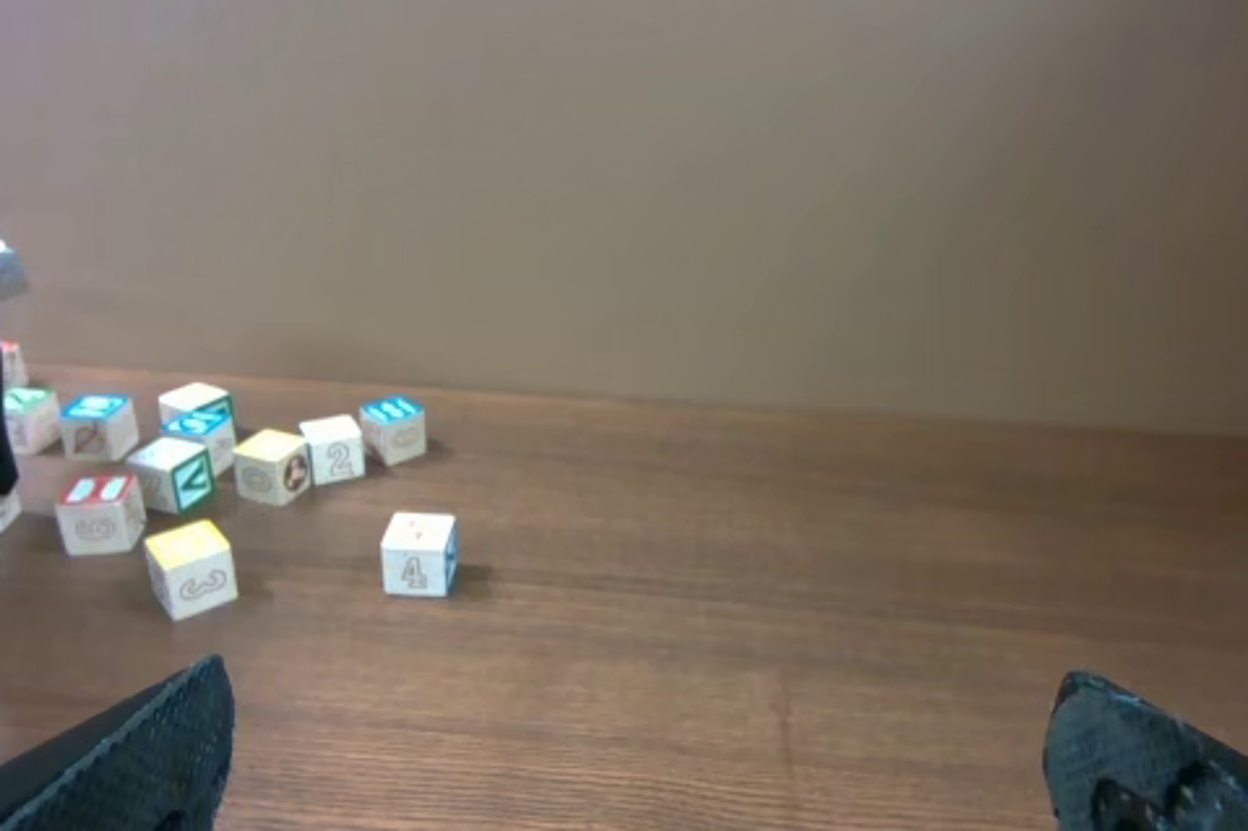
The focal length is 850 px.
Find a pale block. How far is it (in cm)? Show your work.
Pixel: (102, 506)
Opposite edges: (100, 478), (100, 553)
Span in pixels = 553 - 478 = 75 px
Real span ≈ 3.8 cm
Depth = focal length · real span / span in pixels = 850 · 3.8 / 75 = 43.1 cm
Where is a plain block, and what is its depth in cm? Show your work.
Pixel: (102, 425)
Opposite edges: (99, 394), (99, 459)
Span in pixels = 459 - 394 = 65 px
Real span ≈ 3.9 cm
Depth = focal length · real span / span in pixels = 850 · 3.9 / 65 = 51.0 cm
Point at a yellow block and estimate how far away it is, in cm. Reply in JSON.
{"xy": [194, 543], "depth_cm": 38.7}
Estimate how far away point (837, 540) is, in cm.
48.0
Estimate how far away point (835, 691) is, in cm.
37.0
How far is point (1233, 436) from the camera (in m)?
0.652
